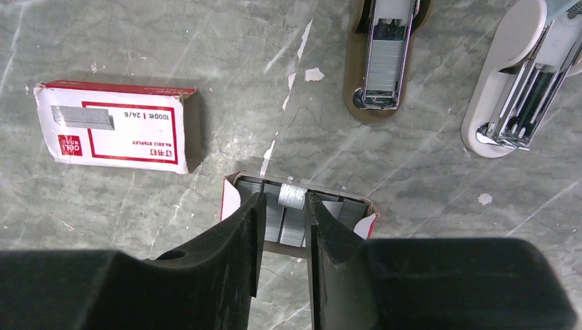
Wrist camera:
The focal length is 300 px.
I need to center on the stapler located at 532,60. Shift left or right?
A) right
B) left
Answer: A
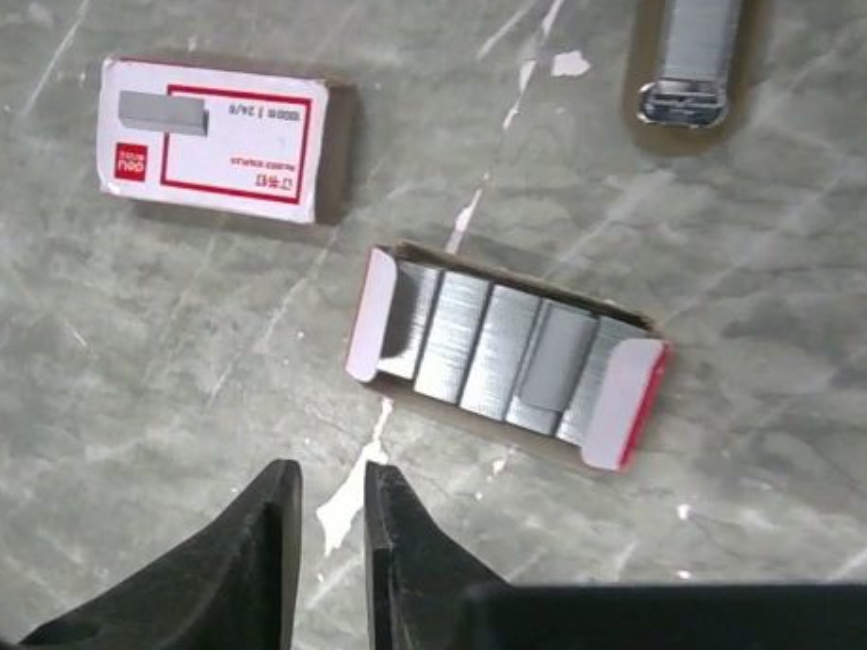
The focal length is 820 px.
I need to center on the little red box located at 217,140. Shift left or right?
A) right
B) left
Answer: B
